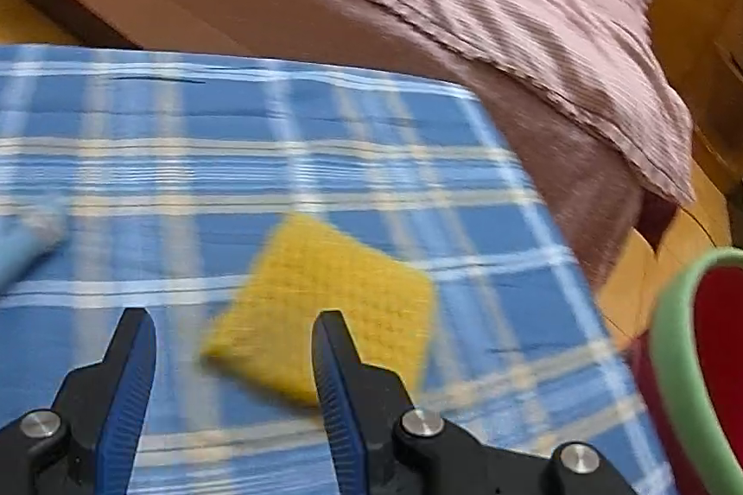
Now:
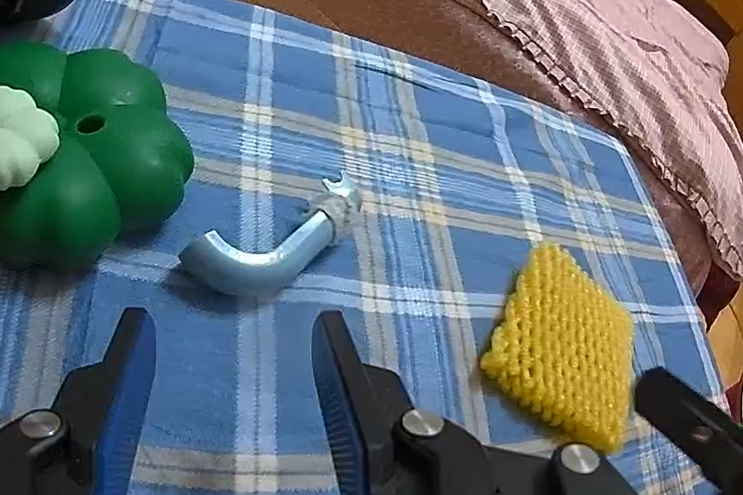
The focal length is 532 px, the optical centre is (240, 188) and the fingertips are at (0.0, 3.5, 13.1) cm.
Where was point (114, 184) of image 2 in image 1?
out of view
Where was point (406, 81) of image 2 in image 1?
[171, 80]
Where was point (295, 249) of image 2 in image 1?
out of view
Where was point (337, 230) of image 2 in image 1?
[43, 239]
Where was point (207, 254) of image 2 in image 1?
out of view
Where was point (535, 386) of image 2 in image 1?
[266, 365]
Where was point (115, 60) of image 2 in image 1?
out of view
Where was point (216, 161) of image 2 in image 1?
out of view
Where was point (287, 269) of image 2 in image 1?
out of view
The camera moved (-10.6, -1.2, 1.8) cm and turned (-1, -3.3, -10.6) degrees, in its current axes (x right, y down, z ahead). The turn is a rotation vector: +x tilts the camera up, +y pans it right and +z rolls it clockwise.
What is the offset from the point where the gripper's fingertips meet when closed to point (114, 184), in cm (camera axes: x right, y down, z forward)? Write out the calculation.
Match in image 1: out of view, so can't triangulate
Depth by eye ≈ 16.5 cm
Right of the camera = (x − centre x) × depth / focal length = (114 − 240) × 16.5 / 532 = -3.9 cm
Down from the camera = (y − centre y) × depth / focal length = (184 − 188) × 16.5 / 532 = -0.1 cm
Offset = (right, down, depth) − fingertips = (-3.9, -0.1, 16.5) − (0.0, 3.5, 13.1) = (-3.9, -3.6, 3.4) cm
Between the fingers? no
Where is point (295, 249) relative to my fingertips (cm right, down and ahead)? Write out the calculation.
Match in image 1: out of view, so can't triangulate
Depth by eye ≈ 17.9 cm
Right of the camera = (x − centre x) × depth / focal length = (295 − 240) × 17.9 / 532 = 1.9 cm
Down from the camera = (y − centre y) × depth / focal length = (249 − 188) × 17.9 / 532 = 2.1 cm
Offset = (right, down, depth) − fingertips = (1.9, 2.1, 17.9) − (0.0, 3.5, 13.1) = (1.9, -1.4, 4.8) cm
Between the fingers? no
